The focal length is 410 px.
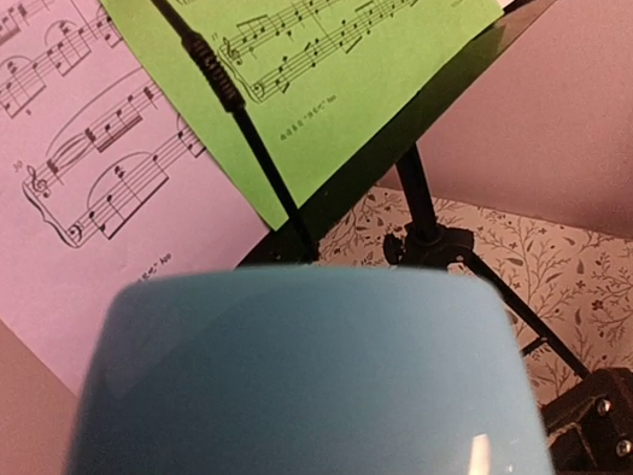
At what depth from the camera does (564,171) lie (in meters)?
0.612

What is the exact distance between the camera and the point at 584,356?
0.452 meters

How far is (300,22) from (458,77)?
3.16 inches

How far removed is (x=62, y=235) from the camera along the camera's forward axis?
10.0 cm

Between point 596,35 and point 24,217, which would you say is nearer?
point 24,217

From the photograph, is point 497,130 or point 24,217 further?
point 497,130

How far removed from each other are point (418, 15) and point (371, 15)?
34 mm

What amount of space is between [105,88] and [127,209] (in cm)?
3.7

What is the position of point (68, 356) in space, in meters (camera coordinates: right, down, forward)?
(-0.071, 0.034, 0.100)

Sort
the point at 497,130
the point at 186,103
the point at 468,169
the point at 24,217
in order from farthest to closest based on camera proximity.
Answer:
the point at 468,169, the point at 497,130, the point at 186,103, the point at 24,217

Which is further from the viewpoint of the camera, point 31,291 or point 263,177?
point 263,177

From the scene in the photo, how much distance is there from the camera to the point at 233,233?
128mm

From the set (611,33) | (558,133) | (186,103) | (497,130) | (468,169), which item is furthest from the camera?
(468,169)

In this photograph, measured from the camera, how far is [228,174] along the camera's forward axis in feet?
0.415

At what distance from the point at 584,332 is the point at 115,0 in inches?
23.96

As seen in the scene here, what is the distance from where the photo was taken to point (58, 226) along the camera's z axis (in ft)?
0.326

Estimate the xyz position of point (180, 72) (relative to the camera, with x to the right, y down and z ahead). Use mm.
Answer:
(-43, -51, 117)

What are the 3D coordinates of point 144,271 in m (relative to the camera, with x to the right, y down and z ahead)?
(-0.051, 0.010, 0.114)

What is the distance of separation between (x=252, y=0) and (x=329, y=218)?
84mm

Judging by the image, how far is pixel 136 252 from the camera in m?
0.112

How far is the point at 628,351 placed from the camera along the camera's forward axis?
1.389ft

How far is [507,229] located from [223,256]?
657mm

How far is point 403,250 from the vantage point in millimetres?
334
